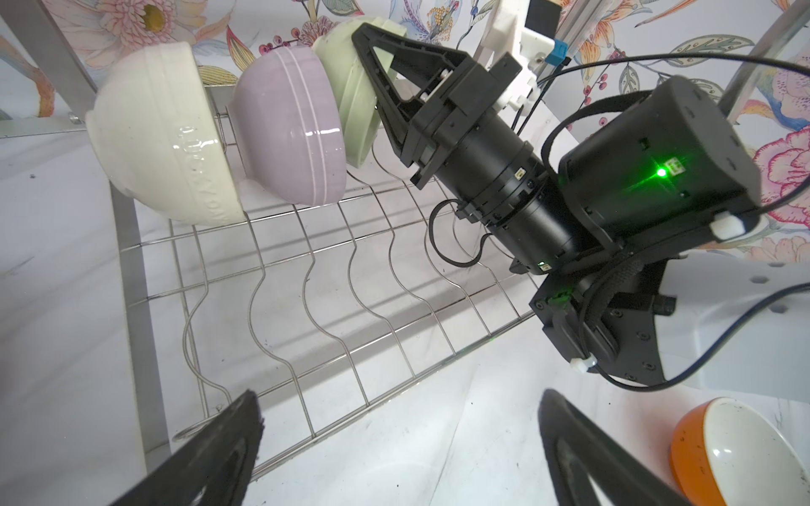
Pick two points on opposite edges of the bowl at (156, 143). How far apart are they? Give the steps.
Physical size ≈ 7.2 cm
Edges: (100, 163), (216, 127)
Size in pixels = √((216 − 100)² + (163 − 127)²) = 121 px
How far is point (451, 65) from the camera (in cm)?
18.6
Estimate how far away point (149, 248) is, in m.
0.241
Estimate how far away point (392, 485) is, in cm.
21.2
